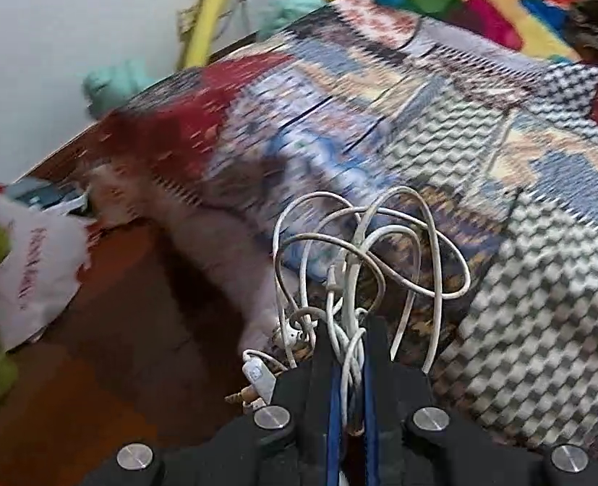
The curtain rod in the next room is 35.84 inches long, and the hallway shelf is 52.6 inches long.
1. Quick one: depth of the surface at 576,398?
approximately 36.3 centimeters
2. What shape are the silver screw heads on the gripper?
The silver screw heads are round.
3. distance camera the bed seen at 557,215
approximately 41.8 centimeters
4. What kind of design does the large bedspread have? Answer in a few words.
patchwork of different patterns
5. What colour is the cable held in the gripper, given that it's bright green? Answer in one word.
White
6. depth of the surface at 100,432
approximately 70.9 centimeters
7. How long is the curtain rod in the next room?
The curtain rod in the next room is 35.84 inches long.
